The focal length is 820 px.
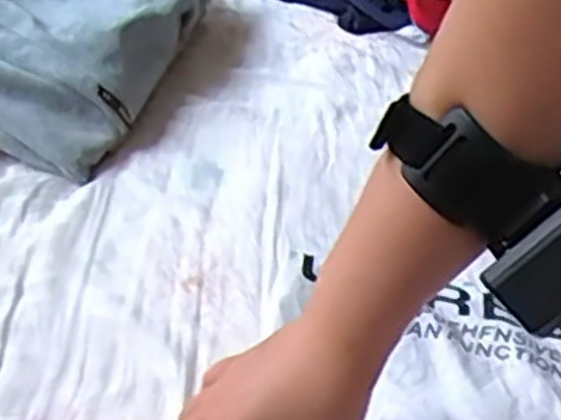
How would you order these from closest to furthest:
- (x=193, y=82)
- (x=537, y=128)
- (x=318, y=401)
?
1. (x=537, y=128)
2. (x=318, y=401)
3. (x=193, y=82)

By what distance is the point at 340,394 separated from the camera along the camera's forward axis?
0.366m

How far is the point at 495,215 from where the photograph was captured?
0.323m

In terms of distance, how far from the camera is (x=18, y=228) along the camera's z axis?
61.7 centimetres

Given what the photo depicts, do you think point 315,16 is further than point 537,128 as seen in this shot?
Yes

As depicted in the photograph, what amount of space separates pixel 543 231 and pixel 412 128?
0.208ft

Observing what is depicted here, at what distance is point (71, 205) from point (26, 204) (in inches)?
1.37

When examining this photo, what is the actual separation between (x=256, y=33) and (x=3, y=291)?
387mm

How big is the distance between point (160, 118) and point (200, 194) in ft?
0.348

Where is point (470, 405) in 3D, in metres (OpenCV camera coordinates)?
(0.106, 0.110, 0.472)

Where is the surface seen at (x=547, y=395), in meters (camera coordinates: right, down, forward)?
(0.151, 0.105, 0.479)

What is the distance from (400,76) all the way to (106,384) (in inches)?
16.41

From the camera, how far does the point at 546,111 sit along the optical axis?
1.008ft

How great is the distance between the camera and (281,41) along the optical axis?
81.1 cm

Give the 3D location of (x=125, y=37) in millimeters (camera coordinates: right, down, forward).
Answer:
(-127, -142, 670)

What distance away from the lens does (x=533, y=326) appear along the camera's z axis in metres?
0.325

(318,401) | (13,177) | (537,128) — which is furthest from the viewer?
(13,177)

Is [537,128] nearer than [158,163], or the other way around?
[537,128]

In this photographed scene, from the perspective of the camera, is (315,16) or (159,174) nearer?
(159,174)

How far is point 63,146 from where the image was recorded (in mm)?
661

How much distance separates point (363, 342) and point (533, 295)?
0.244ft

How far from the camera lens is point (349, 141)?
69.7 centimetres

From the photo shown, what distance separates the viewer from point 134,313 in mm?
550
